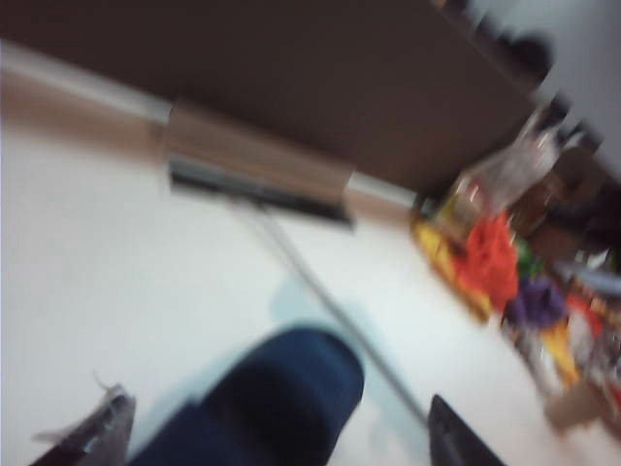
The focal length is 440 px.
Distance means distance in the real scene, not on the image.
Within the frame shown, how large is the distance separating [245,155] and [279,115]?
85mm

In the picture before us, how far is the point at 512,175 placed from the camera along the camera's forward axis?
3.213 feet

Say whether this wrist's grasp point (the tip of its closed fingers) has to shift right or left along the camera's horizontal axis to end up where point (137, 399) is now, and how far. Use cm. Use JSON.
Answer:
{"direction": "left", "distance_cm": 14.6}

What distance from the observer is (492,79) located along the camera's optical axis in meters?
0.80

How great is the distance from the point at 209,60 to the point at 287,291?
324 millimetres

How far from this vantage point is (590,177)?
4.135ft

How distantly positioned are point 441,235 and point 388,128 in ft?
0.97

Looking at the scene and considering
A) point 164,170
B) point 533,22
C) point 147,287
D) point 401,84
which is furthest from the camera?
point 533,22

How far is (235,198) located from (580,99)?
3.67m

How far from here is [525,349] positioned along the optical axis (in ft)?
3.03

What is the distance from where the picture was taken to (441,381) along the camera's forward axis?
683 mm

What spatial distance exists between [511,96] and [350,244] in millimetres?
434

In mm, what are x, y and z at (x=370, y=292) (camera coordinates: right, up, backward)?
(84, -96, -720)

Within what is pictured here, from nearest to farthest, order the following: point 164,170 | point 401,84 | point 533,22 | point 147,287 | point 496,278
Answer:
point 147,287, point 164,170, point 401,84, point 496,278, point 533,22

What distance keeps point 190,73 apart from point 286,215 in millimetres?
250

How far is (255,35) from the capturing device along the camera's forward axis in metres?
0.58

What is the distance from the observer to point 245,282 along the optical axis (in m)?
0.55

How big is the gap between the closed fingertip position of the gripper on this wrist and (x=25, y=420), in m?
0.32

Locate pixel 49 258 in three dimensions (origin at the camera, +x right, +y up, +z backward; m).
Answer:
(-0.247, -0.022, -0.408)

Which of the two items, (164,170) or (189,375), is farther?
(164,170)

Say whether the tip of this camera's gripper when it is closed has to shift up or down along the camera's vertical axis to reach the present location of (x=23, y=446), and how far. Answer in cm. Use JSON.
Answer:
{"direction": "down", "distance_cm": 11.1}

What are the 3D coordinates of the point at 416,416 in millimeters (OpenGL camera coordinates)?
(132, -247, -597)

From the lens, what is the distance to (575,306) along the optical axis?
3.799 feet

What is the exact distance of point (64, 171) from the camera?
0.48m

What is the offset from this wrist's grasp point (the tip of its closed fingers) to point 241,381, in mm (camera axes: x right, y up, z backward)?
(-52, -78, -253)

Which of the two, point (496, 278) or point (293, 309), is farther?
point (496, 278)
